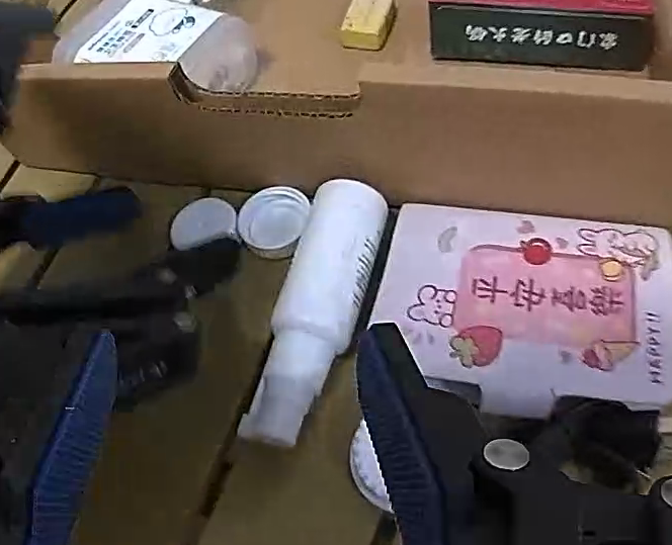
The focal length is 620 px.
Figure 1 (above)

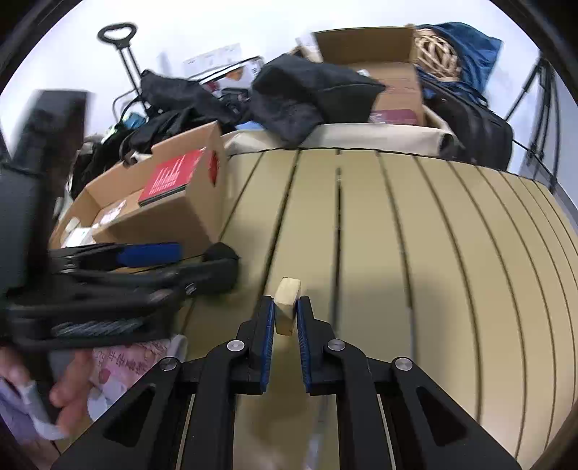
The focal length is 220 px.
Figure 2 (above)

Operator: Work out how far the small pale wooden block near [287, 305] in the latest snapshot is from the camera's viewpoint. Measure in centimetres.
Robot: Roughly 11.2 centimeters.
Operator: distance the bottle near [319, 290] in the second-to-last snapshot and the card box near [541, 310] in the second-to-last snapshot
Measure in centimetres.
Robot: Roughly 7.4 centimeters.
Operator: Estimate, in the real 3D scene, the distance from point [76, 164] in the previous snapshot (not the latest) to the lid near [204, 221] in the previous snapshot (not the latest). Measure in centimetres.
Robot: Roughly 8.0 centimeters.
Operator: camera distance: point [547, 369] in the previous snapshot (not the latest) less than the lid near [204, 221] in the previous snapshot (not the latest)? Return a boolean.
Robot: True
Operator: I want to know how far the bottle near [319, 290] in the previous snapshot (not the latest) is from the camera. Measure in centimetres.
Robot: Roughly 20.6 centimeters.
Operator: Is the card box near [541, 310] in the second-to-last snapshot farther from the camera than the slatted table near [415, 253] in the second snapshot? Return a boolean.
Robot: True
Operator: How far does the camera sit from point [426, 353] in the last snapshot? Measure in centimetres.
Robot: Roughly 11.8 centimeters.
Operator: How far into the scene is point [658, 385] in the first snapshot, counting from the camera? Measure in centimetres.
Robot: Roughly 17.5 centimeters.
